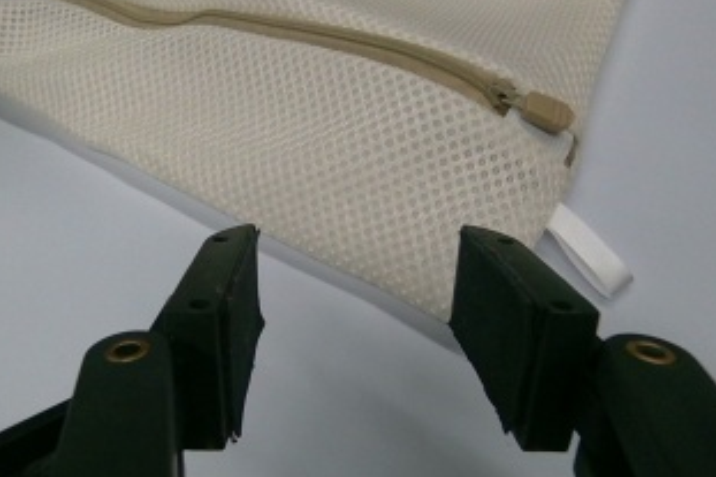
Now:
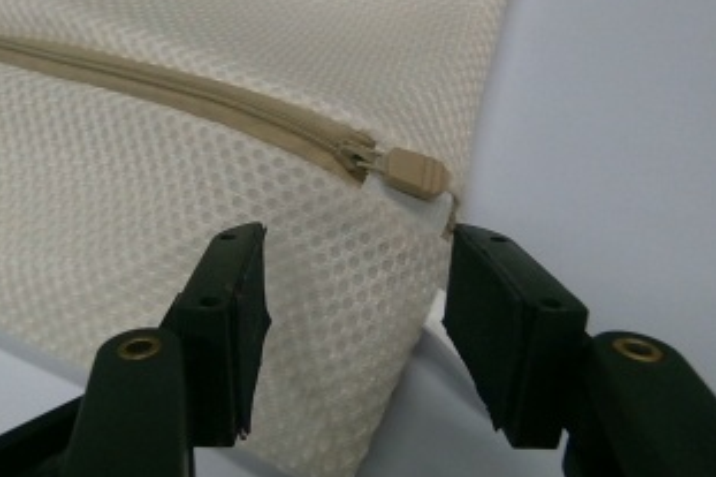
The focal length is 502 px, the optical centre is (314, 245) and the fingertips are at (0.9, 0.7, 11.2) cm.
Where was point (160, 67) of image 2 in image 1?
[350, 29]
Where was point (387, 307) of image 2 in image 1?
[520, 205]
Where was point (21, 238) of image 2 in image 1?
[241, 145]
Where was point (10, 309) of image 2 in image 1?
[231, 194]
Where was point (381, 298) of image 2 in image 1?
[515, 197]
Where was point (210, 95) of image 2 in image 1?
[392, 47]
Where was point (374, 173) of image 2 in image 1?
[514, 109]
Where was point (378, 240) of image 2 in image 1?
[515, 157]
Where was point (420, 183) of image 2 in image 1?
[550, 117]
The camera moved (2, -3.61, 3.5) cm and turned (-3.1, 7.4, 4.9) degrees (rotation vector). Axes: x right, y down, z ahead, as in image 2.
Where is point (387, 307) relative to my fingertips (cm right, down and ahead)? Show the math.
In image 1: (520, 205)
Lens distortion: small
Without the rotation = (520, 205) rotated by (3.1, -7.4, -4.9) degrees = (444, 166)
Parallax in y = 166 - 307 = -141 px
Pixels from centre = 166 - 245 = -79 px
Depth = (focal length × move down - pixels from centre × move ahead) / parallax = (502 × (-3.61) - (-79) × 3.5) / (-141) = (-1812.22 - (-276.5)) / (-141) = -1535.72 / (-141) = 10.9 cm
Right of the camera = (x - centre x) × depth / focal length = (387 - 314) × 10.9 / 502 = 1.6 cm
Down from the camera = (y - centre y) × depth / focal length = (307 - 245) × 10.9 / 502 = 1.3 cm
Offset = (right, down, depth) - fingertips = (1.6, 1.3, 10.9) - (0.9, 0.7, 11.2) = (0.7, 0.6, -0.3) cm
Would the fingertips close on that exact spot? yes
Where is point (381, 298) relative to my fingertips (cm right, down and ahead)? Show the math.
In image 1: (515, 197)
Lens distortion: small
Without the rotation = (515, 197) rotated by (3.1, -7.4, -4.9) degrees = (439, 158)
Parallax in y = 158 - 298 = -140 px
Pixels from centre = 158 - 245 = -87 px
Depth = (focal length × move down - pixels from centre × move ahead) / parallax = (502 × (-3.61) - (-87) × 3.5) / (-140) = (-1812.22 - (-304.5)) / (-140) = -1507.72 / (-140) = 10.8 cm
Right of the camera = (x - centre x) × depth / focal length = (381 - 314) × 10.8 / 502 = 1.4 cm
Down from the camera = (y - centre y) × depth / focal length = (298 - 245) × 10.8 / 502 = 1.1 cm
Offset = (right, down, depth) - fingertips = (1.4, 1.1, 10.8) - (0.9, 0.7, 11.2) = (0.5, 0.4, -0.4) cm
Would the fingertips close on that exact spot? yes
